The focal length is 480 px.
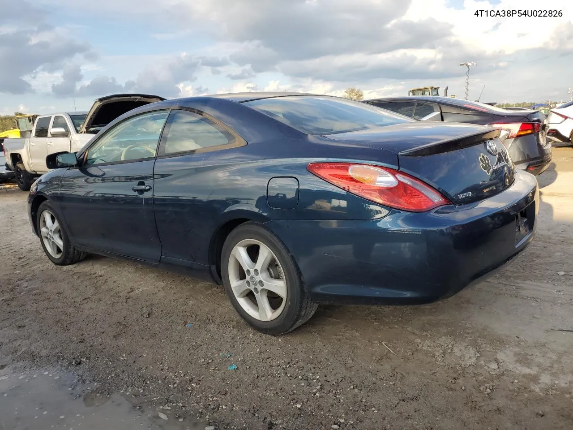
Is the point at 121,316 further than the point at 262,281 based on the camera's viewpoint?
Yes

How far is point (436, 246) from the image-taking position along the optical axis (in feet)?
7.48

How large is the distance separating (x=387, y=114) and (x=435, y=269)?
1719mm

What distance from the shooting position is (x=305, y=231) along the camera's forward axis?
8.38 ft

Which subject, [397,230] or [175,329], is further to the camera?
[175,329]

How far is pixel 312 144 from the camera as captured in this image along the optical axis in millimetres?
2646

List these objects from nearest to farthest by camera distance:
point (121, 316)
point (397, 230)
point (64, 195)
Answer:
point (397, 230) < point (121, 316) < point (64, 195)

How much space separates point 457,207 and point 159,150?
2160 millimetres

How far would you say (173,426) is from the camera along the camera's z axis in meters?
2.17

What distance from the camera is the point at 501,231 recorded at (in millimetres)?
2541

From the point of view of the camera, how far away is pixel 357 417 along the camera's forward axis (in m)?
2.14

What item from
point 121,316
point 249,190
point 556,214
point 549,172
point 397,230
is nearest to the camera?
point 397,230

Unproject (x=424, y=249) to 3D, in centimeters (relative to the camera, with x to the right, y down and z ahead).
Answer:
(66, 17, 228)

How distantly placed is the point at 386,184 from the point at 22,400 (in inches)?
85.9

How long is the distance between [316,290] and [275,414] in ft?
2.27

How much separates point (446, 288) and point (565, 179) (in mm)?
6509

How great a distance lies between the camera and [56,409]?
2.38 metres

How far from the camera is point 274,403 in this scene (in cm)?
230

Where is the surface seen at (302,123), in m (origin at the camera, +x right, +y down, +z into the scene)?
(0.10, -0.57, 2.96)

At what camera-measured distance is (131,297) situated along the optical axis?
12.6ft

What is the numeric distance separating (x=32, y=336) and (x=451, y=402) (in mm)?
2709

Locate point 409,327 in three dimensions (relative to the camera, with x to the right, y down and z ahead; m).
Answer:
(0.77, 0.70, 2.97)

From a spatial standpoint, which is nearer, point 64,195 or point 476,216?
point 476,216
